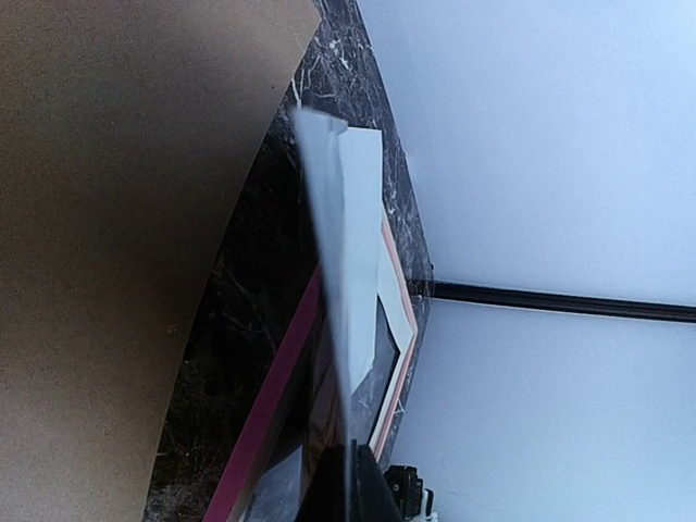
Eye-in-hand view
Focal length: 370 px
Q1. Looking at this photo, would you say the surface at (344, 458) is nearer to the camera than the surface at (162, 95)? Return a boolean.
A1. True

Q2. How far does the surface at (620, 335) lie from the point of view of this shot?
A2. 68.3 centimetres.

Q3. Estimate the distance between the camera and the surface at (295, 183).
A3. 29.3 centimetres.

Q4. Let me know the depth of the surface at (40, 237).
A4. 11.8 centimetres.

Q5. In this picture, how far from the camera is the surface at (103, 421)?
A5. 14.8 centimetres.

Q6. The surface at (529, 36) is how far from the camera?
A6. 34.8 centimetres.

